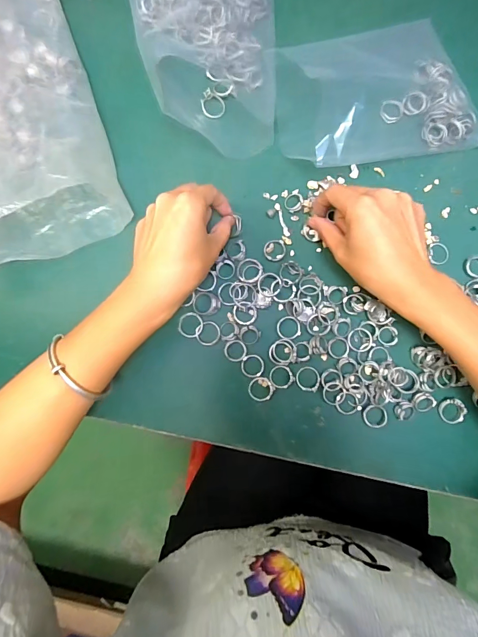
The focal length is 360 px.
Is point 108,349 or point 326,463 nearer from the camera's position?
point 108,349

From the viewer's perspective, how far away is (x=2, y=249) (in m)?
0.330

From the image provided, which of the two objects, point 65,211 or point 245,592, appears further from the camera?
point 65,211

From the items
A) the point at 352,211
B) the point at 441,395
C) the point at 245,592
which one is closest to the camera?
the point at 245,592

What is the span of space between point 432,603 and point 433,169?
35.2cm

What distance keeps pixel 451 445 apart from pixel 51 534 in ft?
3.633

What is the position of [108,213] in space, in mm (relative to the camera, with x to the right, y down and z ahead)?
(-125, -102, 348)

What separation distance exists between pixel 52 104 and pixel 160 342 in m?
0.218

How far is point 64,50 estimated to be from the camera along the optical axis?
33.7 cm

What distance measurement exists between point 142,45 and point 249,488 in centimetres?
50.4

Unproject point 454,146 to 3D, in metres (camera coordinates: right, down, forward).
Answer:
(0.214, -0.171, 0.340)

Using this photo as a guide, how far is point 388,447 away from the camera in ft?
1.065

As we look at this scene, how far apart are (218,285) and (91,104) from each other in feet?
0.653

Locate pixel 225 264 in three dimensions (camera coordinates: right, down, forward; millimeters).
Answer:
(-12, -51, 336)

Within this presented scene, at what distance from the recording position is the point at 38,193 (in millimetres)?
267

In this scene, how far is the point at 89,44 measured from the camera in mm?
352

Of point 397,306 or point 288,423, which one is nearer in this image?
point 397,306

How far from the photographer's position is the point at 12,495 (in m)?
0.264

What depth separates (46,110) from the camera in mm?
288

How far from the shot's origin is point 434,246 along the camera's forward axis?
336 millimetres

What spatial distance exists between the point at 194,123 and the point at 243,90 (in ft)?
0.198

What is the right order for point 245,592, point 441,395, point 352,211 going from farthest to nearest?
point 441,395 > point 352,211 > point 245,592

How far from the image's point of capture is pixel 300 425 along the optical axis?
0.329 m
